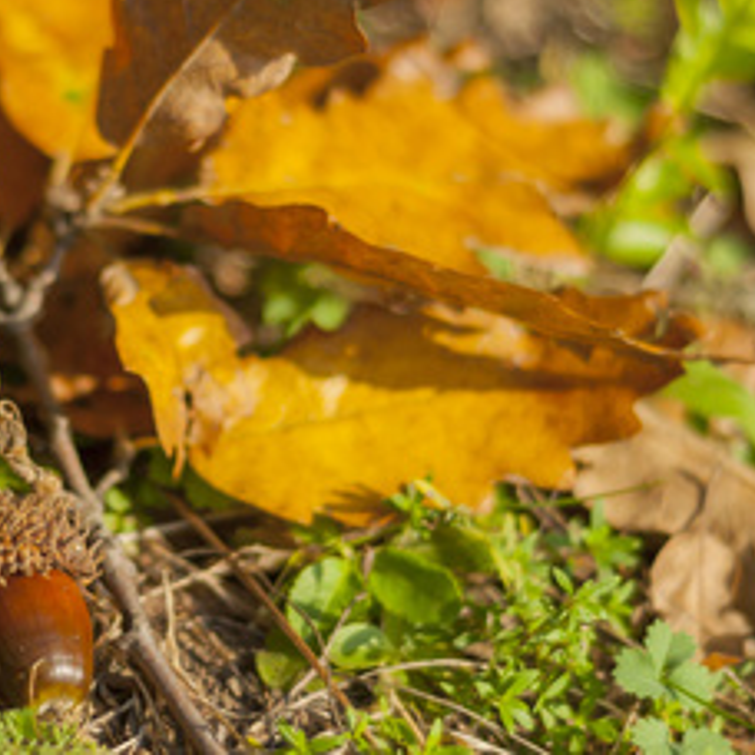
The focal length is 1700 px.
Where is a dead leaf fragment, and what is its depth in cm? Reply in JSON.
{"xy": [359, 402], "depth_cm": 26.8}
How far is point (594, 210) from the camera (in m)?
0.323
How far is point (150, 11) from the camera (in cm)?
25.4
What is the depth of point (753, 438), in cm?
29.4
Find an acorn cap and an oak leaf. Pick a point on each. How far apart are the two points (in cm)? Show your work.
Acorn cap: pixel (1, 544), depth ≈ 23.3 cm
Oak leaf: pixel (415, 193), depth ≈ 28.9 cm
Gap across the image ≈ 8.2 cm
Depth gap = 28.9 − 23.3 = 5.6 cm
Straight-line distance = √(gap across the image² + depth gap²) = √(8.2² + 5.6²) = 9.9 cm
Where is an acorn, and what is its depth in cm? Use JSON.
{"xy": [14, 594], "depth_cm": 23.2}
